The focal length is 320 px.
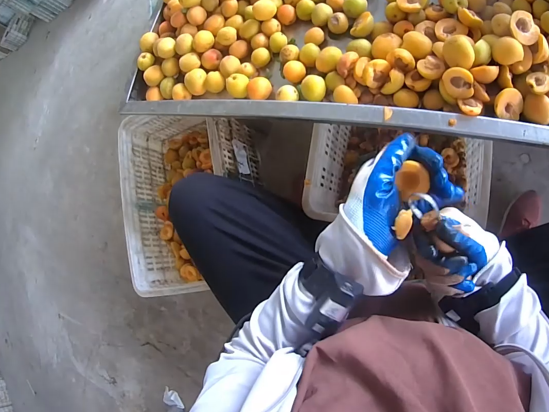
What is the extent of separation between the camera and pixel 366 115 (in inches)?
15.91

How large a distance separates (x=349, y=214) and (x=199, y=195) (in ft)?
0.791

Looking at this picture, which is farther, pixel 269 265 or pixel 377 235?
pixel 269 265

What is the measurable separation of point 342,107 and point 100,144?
4.288 ft

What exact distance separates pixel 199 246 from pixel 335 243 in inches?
9.26

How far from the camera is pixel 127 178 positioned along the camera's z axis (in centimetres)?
85.0

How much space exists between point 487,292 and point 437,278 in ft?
0.269

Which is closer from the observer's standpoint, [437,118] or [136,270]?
[437,118]

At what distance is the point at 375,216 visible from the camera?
310mm

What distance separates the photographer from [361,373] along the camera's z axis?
0.819ft

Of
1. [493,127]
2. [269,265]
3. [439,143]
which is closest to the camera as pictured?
[493,127]

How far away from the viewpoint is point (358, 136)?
0.839m

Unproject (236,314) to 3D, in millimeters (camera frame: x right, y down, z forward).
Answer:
(-62, 174, 485)

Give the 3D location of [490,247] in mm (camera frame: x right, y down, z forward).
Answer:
(254, 57, 311)

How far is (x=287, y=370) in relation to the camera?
0.899ft

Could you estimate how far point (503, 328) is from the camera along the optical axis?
294mm

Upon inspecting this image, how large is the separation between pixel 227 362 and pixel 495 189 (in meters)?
0.761

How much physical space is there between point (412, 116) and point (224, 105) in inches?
12.08

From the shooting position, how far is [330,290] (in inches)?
11.57

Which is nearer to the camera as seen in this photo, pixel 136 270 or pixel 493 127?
pixel 493 127

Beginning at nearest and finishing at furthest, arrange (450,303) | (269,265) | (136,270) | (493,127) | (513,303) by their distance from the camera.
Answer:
(513,303)
(493,127)
(450,303)
(269,265)
(136,270)

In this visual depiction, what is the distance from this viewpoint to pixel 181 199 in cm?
46.9

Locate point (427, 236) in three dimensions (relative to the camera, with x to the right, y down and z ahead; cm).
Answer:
(15.8, 3.5, 30.1)
